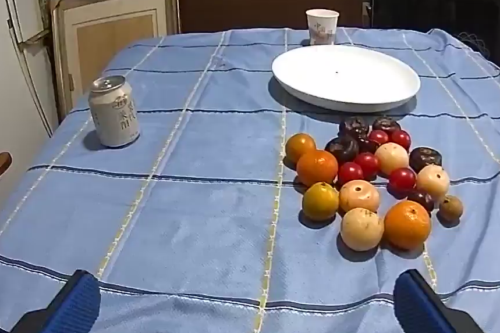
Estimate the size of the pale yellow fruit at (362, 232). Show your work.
Physical size ≈ 4.0 cm
Opposite edges: (362, 207), (362, 251)
Size in the image = 251 - 207 = 44 px
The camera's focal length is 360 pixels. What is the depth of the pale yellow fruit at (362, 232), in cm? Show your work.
Distance from the camera = focal length × physical size / size in the image = 360 × 4.0 / 44 = 32.7 cm
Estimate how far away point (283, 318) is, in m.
0.268
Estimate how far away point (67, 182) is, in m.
0.425
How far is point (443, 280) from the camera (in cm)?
27.8
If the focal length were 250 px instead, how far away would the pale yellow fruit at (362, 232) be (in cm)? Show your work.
Distance from the camera = focal length × physical size / size in the image = 250 × 4.0 / 44 = 22.7 cm
